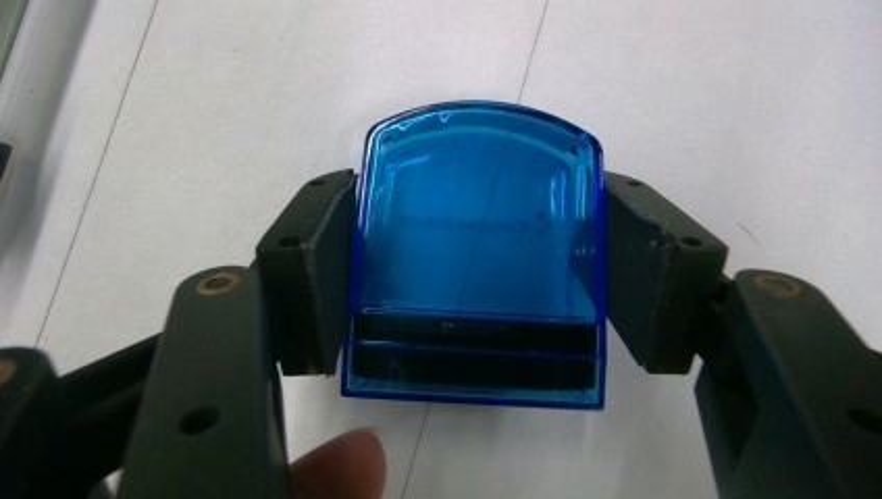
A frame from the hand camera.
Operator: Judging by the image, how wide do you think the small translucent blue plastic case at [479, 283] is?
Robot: 4.8 centimetres, roughly.
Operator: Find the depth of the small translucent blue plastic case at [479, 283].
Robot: Estimated at 8.4 centimetres.
